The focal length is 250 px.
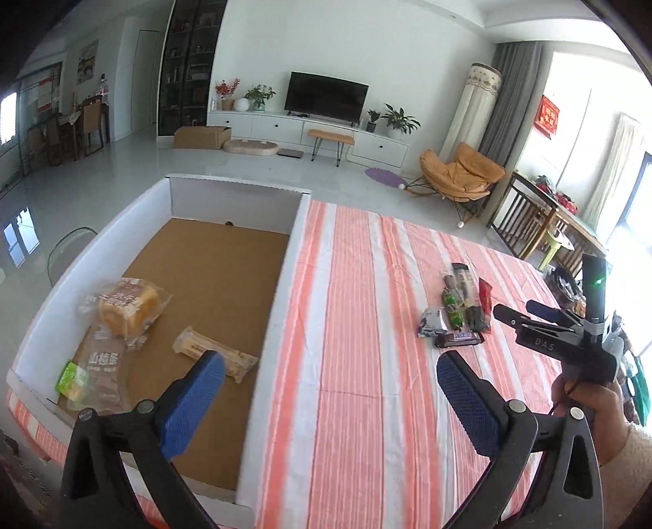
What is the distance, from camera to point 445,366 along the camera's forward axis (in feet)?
0.328

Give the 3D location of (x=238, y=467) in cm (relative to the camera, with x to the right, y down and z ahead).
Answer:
(-9.5, 19.7, 19.5)

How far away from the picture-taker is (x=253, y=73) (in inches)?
78.47

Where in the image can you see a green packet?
(71, 379)

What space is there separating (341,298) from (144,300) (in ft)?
0.979

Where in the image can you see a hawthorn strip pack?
(104, 366)

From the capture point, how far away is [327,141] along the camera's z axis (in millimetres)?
2397

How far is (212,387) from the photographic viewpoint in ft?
0.306

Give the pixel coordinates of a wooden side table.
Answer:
(542, 228)

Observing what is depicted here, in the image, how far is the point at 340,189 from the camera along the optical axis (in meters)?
1.989

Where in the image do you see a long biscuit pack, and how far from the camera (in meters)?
(194,344), 0.275 meters

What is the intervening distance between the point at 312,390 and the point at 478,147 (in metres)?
2.910

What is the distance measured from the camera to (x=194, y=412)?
0.074 metres

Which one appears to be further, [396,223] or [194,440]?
[396,223]

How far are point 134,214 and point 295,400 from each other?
15.42 inches

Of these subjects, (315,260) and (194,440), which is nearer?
(194,440)

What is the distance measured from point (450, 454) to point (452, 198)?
6.627 ft

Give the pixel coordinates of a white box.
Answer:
(285, 285)

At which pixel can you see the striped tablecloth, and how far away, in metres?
(359, 326), 0.376 metres

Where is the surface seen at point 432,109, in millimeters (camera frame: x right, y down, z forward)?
(1174, -1928, 2164)

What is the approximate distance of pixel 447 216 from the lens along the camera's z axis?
209.8cm

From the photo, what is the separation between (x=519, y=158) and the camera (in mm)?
1641

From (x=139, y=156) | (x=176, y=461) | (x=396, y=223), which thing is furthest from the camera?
(x=139, y=156)
